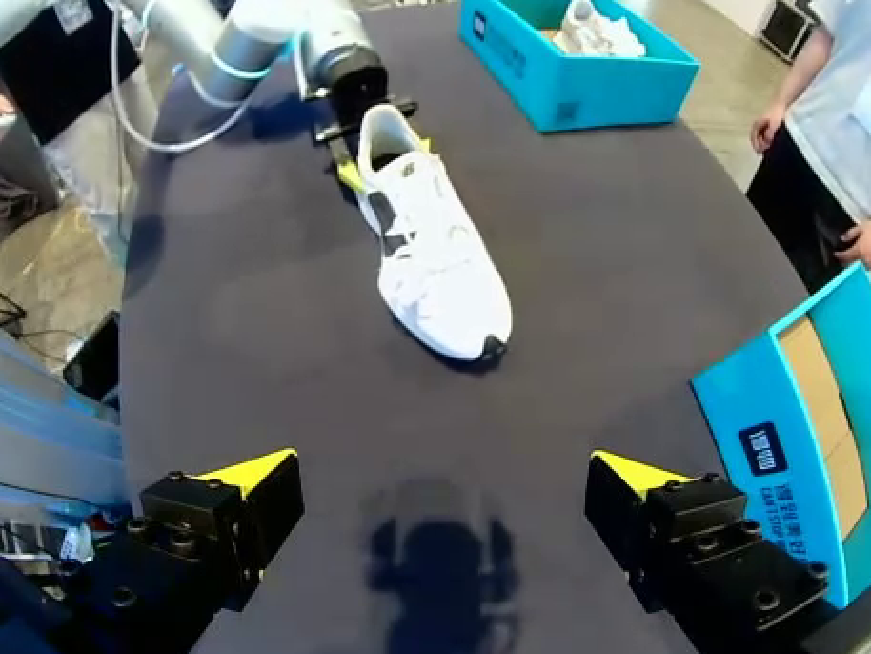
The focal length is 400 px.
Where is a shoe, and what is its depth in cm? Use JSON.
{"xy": [439, 281], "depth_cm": 36.1}
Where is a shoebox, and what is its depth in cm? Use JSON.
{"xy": [565, 92], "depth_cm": 49.0}
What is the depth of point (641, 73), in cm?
47.9
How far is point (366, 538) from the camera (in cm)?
32.0
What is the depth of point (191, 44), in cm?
39.8
